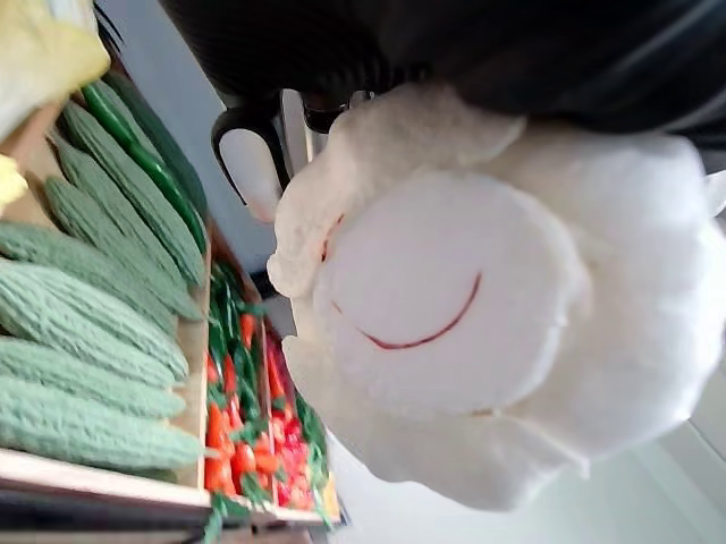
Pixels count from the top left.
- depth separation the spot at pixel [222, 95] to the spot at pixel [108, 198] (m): 0.35
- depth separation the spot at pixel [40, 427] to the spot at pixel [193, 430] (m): 0.23
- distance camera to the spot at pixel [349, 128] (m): 0.07
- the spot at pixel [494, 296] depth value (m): 0.06
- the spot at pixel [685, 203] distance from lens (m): 0.05
